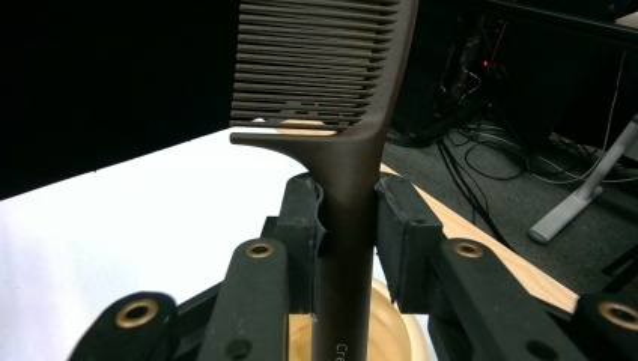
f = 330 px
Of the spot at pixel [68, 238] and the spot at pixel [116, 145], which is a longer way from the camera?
The spot at pixel [116, 145].
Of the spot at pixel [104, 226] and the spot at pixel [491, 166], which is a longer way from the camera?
The spot at pixel [491, 166].
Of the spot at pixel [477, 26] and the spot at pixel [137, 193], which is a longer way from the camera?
The spot at pixel [477, 26].
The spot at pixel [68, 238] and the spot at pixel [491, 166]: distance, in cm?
161.4 centimetres.
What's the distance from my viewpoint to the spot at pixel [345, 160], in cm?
8.9 centimetres.
